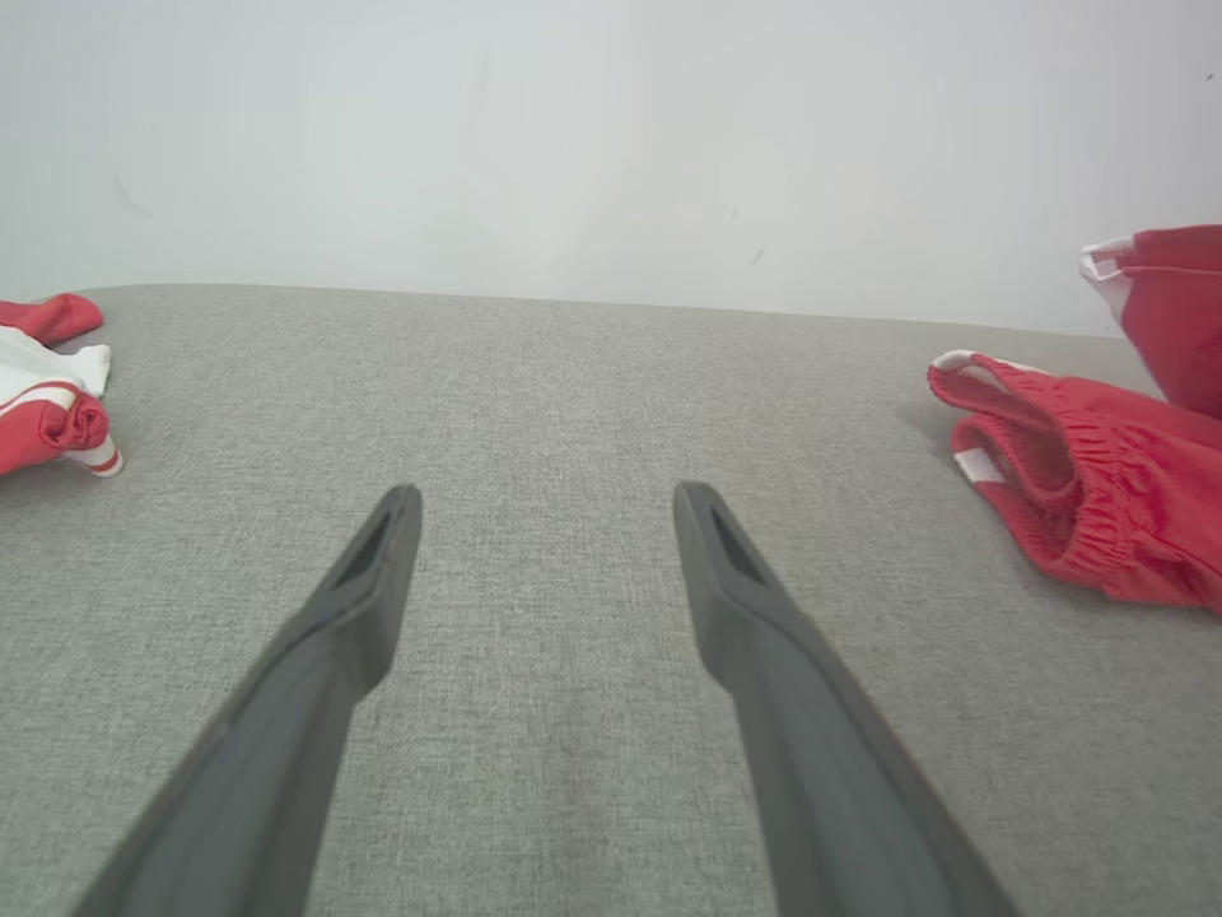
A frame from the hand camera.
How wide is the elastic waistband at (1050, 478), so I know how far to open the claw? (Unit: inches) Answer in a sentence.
The estimated width of the elastic waistband at (1050, 478) is 2.0 in.
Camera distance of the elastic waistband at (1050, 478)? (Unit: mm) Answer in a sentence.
In camera coordinates, the elastic waistband at (1050, 478) has a depth of 239 mm.
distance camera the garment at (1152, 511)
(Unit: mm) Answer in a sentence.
The z-distance from the camera to the garment at (1152, 511) is 212 mm.
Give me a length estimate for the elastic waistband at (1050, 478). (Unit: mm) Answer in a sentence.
In real life, the elastic waistband at (1050, 478) is about 109 mm long.
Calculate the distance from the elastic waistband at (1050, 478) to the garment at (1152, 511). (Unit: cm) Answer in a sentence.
The distance separating the elastic waistband at (1050, 478) and the garment at (1152, 511) is roughly 3.4 cm.
